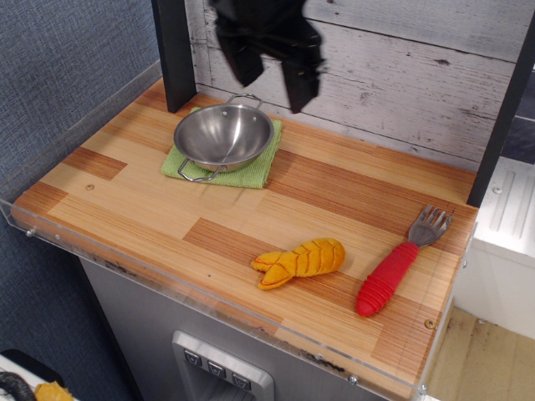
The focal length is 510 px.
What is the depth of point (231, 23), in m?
0.372
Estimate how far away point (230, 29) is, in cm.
37.3
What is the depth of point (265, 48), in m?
0.361
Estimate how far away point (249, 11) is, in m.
0.329
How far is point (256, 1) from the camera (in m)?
0.317
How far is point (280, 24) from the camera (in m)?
0.339
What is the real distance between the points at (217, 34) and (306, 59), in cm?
7.7
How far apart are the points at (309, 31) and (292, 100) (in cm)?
5.5
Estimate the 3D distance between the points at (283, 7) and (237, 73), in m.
0.077
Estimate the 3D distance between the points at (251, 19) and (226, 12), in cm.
3.3
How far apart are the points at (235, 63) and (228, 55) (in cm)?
0.7
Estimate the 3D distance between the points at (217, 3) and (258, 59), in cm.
5.7
